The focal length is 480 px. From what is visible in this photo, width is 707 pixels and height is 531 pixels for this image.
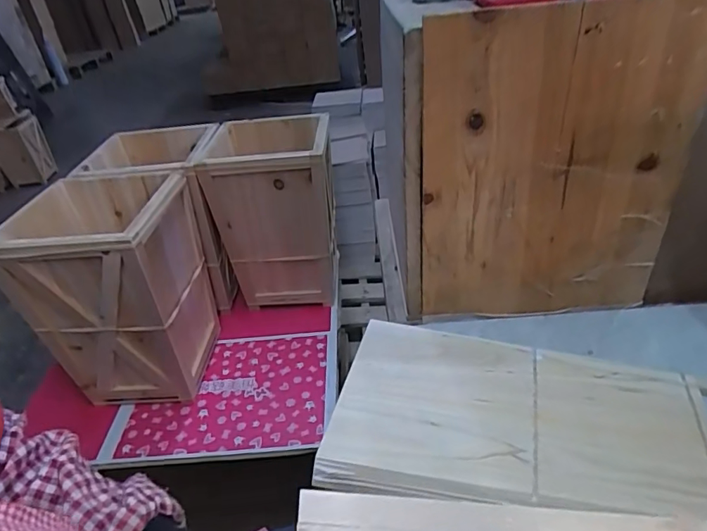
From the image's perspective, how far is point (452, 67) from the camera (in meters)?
0.46

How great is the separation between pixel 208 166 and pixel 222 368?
41.5 cm

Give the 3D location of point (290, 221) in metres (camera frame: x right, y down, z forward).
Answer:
(-0.130, -0.091, 0.989)

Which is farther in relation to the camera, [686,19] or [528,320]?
[528,320]

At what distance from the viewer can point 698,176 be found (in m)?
0.55

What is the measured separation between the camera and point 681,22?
43.5 centimetres

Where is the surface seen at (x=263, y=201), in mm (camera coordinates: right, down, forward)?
(-181, -129, 959)

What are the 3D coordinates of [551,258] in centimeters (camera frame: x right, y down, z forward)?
(24.3, -0.9, 58.5)

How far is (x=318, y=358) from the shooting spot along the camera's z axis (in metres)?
0.99

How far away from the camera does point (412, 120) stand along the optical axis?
498 millimetres

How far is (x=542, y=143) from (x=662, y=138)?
12.5cm

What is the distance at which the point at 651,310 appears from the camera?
61.8cm

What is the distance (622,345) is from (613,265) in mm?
99

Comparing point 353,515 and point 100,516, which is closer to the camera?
point 353,515

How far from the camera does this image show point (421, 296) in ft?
2.06

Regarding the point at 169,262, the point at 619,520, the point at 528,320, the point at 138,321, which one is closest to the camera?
the point at 619,520

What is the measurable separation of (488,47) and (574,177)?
0.17 metres

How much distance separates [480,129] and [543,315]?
0.27 m

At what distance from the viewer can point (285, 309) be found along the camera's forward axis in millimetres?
1141

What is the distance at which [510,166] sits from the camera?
0.52m

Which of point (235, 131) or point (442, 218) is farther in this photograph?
point (235, 131)

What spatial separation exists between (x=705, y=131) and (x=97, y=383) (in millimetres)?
998

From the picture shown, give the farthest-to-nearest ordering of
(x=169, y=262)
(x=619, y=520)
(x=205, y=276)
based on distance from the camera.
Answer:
1. (x=205, y=276)
2. (x=169, y=262)
3. (x=619, y=520)
